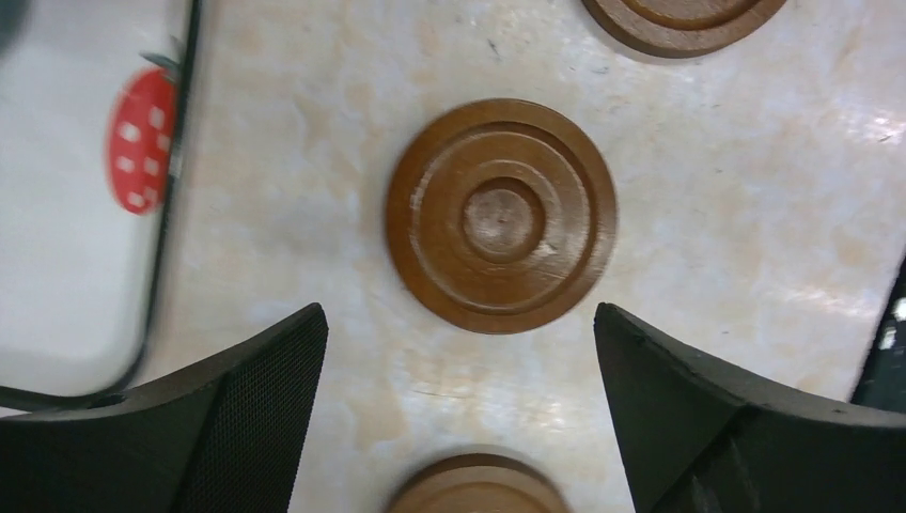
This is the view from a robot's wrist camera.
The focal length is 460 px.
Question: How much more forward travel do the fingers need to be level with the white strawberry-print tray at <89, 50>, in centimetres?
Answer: 12.2 centimetres

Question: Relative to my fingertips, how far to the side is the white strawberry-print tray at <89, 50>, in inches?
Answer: 6.6 inches left

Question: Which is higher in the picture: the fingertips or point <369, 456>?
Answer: the fingertips

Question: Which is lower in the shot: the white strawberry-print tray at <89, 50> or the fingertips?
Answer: the fingertips

